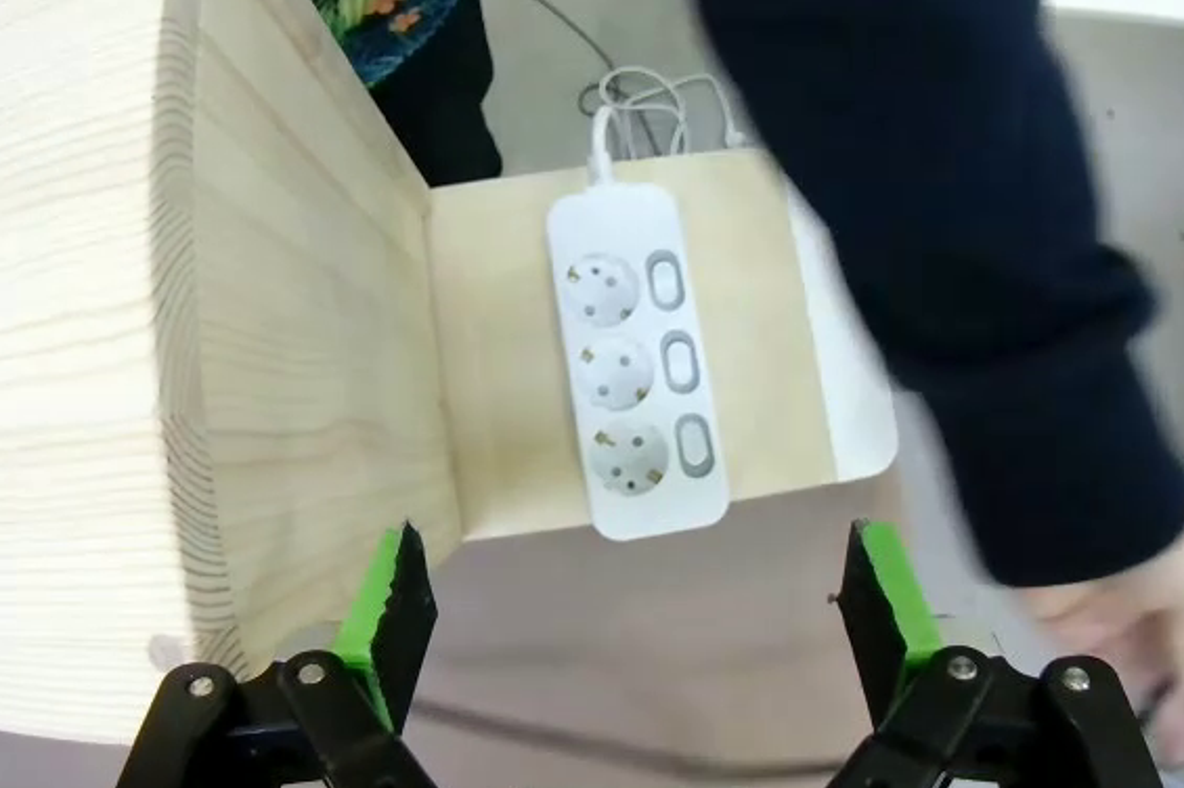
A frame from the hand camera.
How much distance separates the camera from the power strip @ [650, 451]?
about 36.9 cm
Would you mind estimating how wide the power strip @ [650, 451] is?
about 6.8 cm
